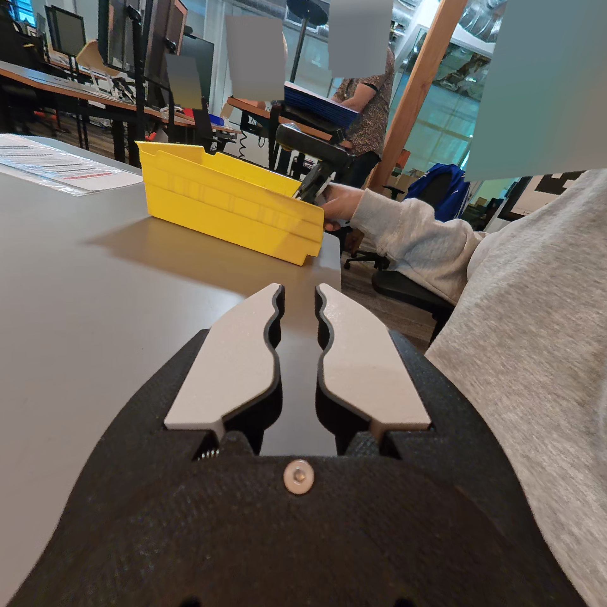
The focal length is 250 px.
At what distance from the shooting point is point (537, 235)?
251mm

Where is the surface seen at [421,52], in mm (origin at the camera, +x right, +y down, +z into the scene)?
(996, -2124, 2153)

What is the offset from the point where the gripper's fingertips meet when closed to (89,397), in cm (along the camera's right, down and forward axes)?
(-13.6, 7.0, 2.0)

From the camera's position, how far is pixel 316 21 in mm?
2485

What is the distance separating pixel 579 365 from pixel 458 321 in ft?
0.334

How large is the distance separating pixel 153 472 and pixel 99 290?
0.258 metres

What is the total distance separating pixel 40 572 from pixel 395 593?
5.7 centimetres

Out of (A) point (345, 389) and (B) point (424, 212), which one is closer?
(A) point (345, 389)

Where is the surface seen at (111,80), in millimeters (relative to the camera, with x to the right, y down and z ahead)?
(-1572, -1823, 2084)

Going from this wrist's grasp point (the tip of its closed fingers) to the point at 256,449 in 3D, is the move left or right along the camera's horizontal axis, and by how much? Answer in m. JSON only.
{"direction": "left", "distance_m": 0.029}

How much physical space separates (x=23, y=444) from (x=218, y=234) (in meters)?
0.342

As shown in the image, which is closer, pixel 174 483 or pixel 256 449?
pixel 174 483

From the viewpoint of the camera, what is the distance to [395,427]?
6.3cm

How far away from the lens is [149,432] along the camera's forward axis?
6.2 cm

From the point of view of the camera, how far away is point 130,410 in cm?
6.7

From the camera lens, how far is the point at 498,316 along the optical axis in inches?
9.13

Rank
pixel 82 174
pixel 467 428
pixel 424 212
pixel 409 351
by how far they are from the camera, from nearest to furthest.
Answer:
pixel 467 428, pixel 409 351, pixel 424 212, pixel 82 174

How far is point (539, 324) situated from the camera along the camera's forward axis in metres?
0.201

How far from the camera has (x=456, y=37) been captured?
303.4cm

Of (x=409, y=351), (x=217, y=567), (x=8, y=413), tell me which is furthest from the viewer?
(x=8, y=413)

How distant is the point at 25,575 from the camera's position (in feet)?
0.334

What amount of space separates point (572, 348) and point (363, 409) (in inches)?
8.14

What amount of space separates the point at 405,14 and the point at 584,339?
5.189 metres

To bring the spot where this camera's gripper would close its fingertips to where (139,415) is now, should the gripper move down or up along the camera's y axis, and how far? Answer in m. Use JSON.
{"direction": "down", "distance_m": 0.038}

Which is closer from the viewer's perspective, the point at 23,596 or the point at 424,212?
the point at 23,596

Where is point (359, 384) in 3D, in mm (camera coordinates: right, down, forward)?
(16, 23, 73)

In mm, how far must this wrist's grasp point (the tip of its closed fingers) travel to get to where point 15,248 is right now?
316
